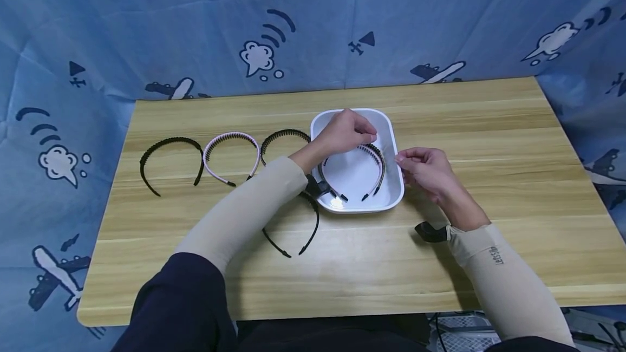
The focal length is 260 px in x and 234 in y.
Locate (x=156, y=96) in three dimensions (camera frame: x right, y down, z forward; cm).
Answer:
(-39.2, -22.0, 64.9)

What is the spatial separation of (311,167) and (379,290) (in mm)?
270

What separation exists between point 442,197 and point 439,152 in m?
0.09

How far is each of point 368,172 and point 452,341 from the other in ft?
1.61

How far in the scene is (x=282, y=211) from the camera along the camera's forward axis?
1.732ft

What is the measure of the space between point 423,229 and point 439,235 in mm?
28

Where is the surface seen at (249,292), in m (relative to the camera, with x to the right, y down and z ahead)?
(-0.114, 0.228, 0.452)

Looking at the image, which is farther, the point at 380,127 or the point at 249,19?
the point at 380,127

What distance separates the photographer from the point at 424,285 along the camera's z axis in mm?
452

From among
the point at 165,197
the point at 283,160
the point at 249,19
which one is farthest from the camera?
the point at 165,197

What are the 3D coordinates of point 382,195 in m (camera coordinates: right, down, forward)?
(0.139, 0.044, 0.520)

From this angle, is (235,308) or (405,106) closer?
(235,308)

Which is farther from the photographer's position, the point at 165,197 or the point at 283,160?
the point at 165,197

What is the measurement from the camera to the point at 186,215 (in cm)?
52.6

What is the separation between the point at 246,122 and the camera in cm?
61.5

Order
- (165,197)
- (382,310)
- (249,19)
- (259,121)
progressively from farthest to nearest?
(259,121) → (165,197) → (249,19) → (382,310)

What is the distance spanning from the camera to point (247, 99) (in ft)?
2.16

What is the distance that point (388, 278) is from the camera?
46.1 centimetres

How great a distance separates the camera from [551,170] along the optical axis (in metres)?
0.53

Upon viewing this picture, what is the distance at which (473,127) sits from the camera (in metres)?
0.59

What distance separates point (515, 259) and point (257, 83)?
623 mm

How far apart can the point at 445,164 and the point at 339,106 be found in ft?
1.01

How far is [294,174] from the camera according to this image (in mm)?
387
